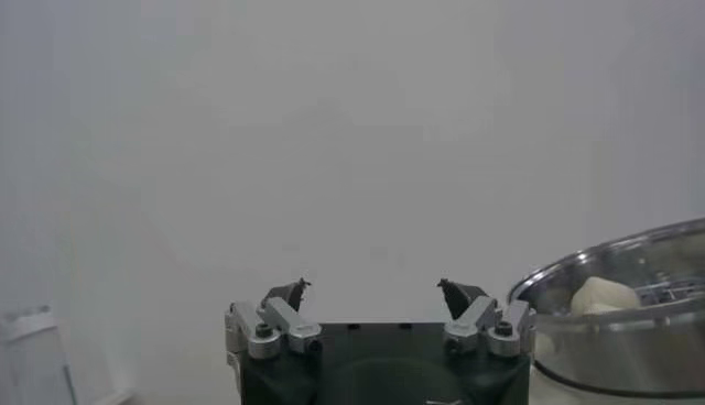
Looking through the camera, the point at (607, 368) is about 30.6 cm away.
The point at (192, 154) lies at roughly 65.5 cm from the camera.
The camera depth at the point at (611, 356) is 30.2 cm.
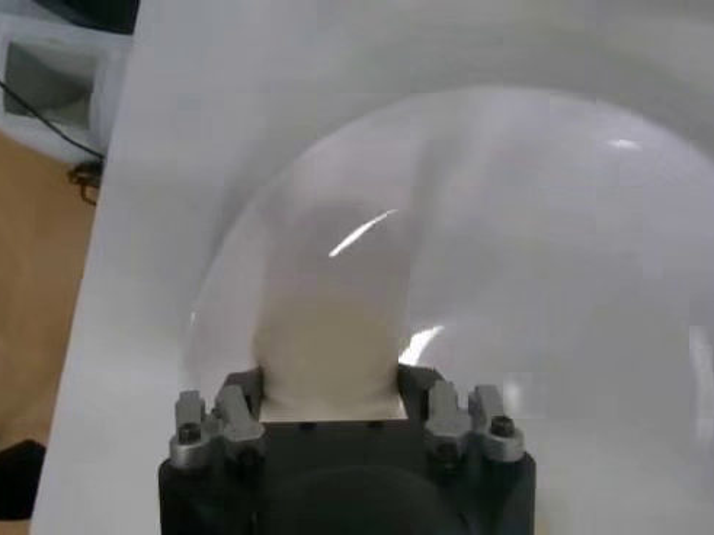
Looking through the camera, the bun at (327, 351) is about 22.8 cm away.
The point at (612, 332) lies at roughly 26.5 cm from the camera.
The camera depth at the point at (154, 272) is 27.2 cm.
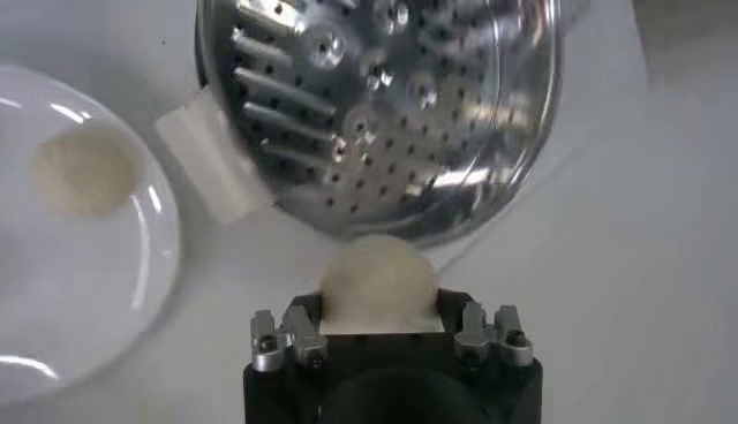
Looking through the camera, the plate at (150, 249) is about 41.1 cm away.
The point at (160, 209) lies at roughly 40.3 cm from the camera.
The camera depth at the point at (87, 33) is 36.5 cm.
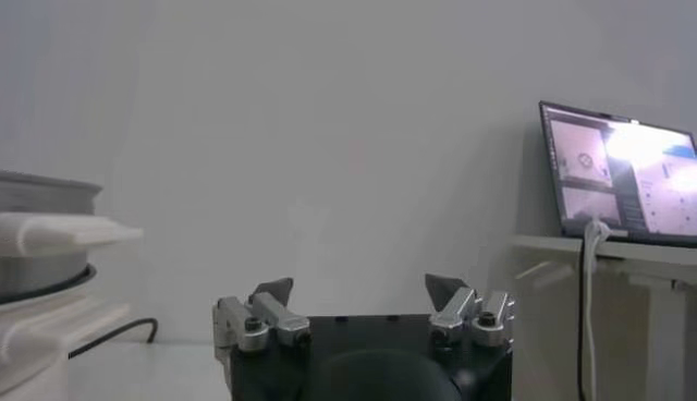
Looking through the camera, the laptop at (616, 174) is about 63.1 cm away.
The point at (321, 197) lies at roughly 59.2 cm from the camera.
The camera depth at the point at (402, 190) is 62.1 cm.
